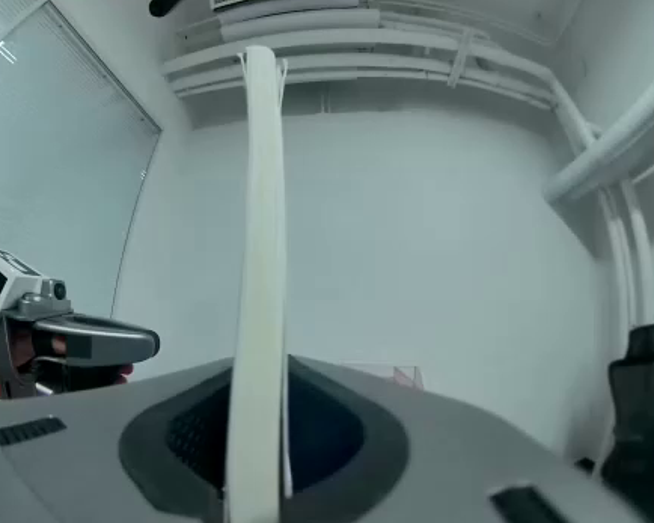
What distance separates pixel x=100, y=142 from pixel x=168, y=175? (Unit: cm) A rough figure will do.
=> 52 cm.
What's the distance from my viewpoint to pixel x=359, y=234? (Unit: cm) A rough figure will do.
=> 123 cm.
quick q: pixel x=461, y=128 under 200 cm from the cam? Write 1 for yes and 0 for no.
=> 1
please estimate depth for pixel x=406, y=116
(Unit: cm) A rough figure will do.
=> 137 cm.
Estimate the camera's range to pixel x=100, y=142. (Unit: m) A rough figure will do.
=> 0.66 m.
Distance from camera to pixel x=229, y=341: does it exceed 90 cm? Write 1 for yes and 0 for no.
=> 1
